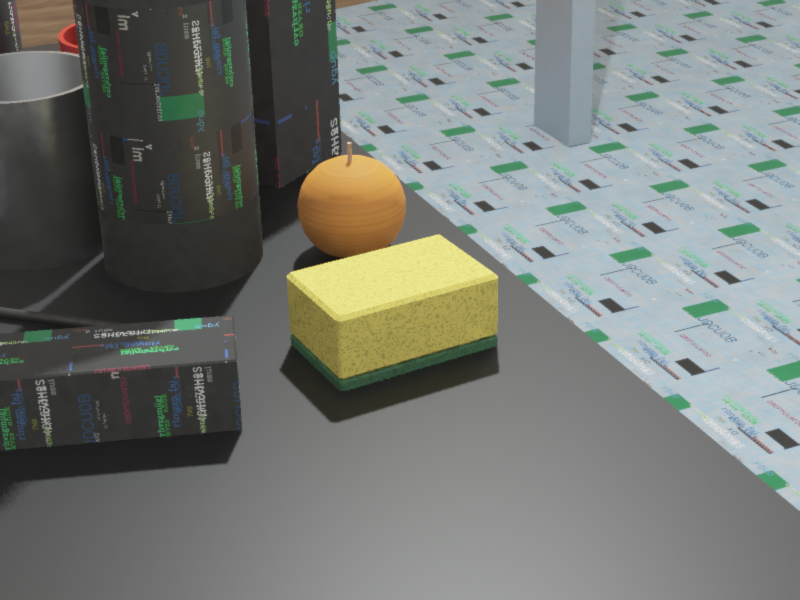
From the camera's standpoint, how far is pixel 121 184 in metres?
0.80

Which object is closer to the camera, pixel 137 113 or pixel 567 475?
pixel 567 475

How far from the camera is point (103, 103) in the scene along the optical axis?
786 millimetres

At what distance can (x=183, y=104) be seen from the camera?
30.63 inches

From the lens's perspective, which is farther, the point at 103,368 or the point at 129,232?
the point at 129,232

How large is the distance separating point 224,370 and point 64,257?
211 mm

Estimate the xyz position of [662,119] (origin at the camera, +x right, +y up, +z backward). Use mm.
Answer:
(581, 399, -3411)

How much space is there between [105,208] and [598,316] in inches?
72.36

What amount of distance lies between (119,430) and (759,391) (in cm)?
180.4

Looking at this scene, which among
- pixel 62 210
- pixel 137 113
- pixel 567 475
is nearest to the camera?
pixel 567 475

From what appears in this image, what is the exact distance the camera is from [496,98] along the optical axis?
355.8cm

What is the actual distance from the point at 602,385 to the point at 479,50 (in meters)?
3.22

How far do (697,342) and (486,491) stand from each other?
1.91m

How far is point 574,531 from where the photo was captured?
2.046 feet

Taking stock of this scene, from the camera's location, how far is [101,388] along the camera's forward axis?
679mm

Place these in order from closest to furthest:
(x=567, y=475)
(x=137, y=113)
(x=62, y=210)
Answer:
1. (x=567, y=475)
2. (x=137, y=113)
3. (x=62, y=210)

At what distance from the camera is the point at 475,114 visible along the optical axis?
3467 millimetres

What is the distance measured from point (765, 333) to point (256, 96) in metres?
1.75

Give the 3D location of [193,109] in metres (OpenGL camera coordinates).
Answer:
(-0.105, 0.096, -0.781)

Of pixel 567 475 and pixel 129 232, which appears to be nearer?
pixel 567 475

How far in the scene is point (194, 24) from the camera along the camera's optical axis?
76.3cm

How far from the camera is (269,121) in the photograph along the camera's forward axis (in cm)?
92.8

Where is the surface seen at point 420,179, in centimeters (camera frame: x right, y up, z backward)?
(4.2, 24.5, -313.8)
